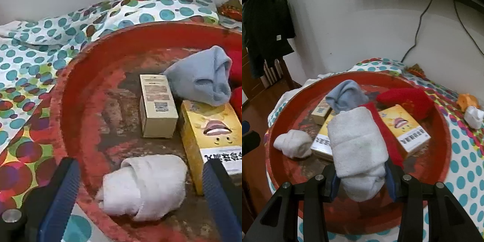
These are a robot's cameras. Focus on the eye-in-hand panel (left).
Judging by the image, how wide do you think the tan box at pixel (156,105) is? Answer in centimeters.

Around 3 cm, I'd say.

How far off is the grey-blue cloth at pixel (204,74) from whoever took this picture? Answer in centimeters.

Estimated at 23 cm.

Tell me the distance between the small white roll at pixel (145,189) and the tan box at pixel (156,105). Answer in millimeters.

It's about 90 mm.

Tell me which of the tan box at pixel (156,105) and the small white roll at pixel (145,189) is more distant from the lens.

The tan box is further away.

